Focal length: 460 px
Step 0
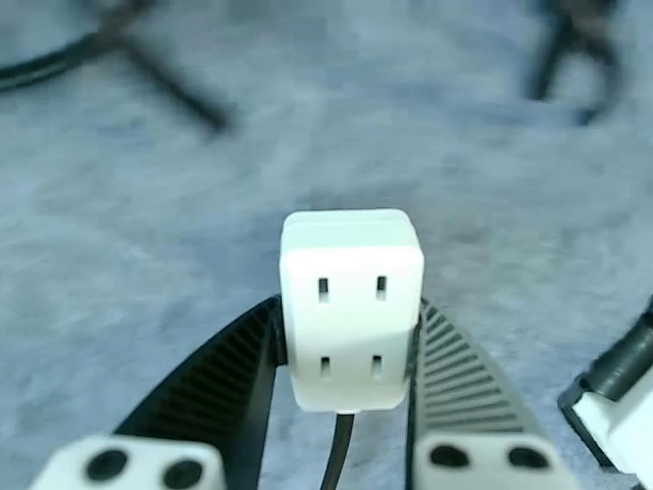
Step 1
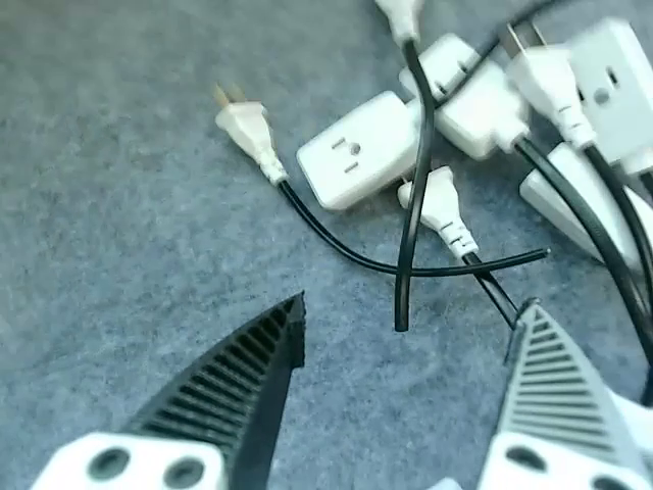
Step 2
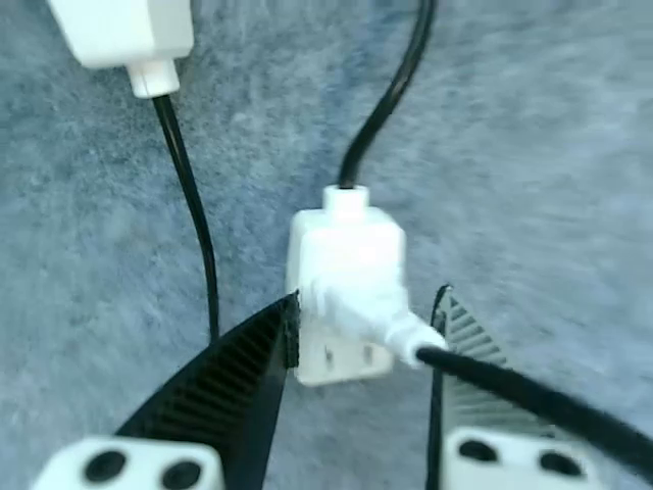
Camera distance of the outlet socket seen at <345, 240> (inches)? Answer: Approx. 4.7 inches.
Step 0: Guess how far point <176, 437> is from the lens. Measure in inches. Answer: Approx. 3.2 inches.
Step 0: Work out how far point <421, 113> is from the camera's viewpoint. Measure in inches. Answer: Approx. 4.7 inches.
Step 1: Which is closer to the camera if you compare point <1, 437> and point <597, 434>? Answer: Point <597, 434>.
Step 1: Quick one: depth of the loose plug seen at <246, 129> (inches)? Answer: Approx. 9.8 inches.
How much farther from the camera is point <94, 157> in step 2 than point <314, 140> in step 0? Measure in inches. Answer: 0.9 inches.
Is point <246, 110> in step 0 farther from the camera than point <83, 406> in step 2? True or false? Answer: False.
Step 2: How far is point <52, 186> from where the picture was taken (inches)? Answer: Approx. 5.8 inches.
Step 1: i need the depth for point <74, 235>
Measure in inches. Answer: Approx. 10.6 inches.
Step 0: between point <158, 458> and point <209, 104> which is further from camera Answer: Point <209, 104>.
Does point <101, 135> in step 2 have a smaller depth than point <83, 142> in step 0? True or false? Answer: False.
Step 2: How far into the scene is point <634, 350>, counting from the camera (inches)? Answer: Approx. 5.9 inches.
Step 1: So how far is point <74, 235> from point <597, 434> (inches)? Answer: Approx. 10.8 inches.
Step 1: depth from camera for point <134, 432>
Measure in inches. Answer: Approx. 3.2 inches.
